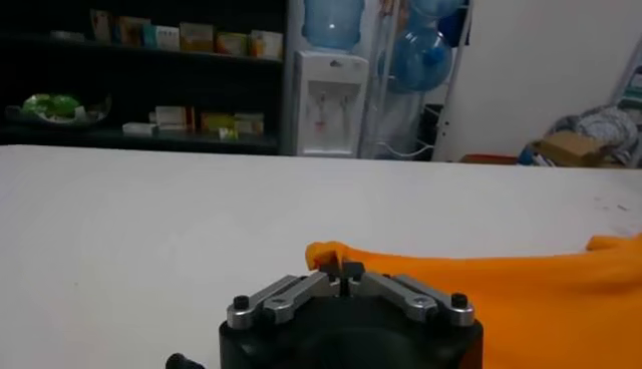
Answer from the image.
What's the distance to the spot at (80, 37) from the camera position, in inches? I'd estimate 55.8 in.
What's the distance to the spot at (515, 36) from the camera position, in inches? I'd estimate 73.0 in.
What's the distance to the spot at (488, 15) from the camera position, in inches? I'd estimate 70.0 in.
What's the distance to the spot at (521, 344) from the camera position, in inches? I'd estimate 9.8 in.
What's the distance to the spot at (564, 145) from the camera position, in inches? I'd estimate 76.5 in.
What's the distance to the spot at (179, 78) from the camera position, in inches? I'd estimate 65.0 in.
